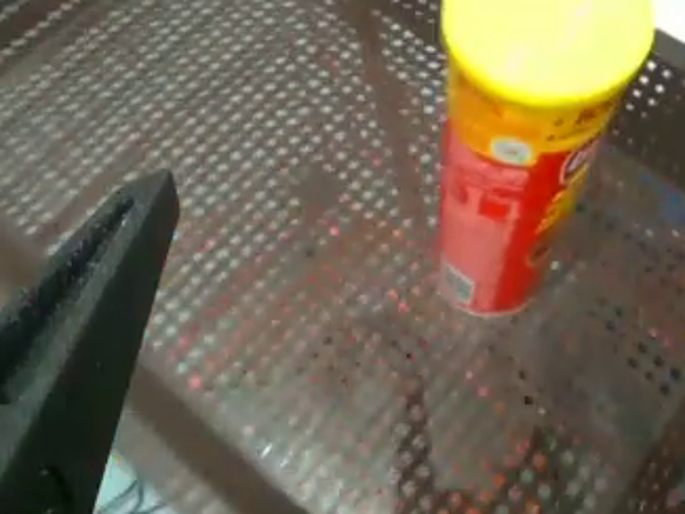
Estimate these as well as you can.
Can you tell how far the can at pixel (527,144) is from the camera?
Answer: 22.4 cm
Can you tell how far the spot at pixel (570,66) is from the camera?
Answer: 20.6 cm
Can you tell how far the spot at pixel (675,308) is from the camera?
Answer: 37.5 cm
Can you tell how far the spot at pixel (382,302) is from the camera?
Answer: 40.0 cm
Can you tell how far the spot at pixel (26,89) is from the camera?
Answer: 47.8 cm
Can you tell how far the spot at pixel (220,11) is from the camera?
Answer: 48.5 cm
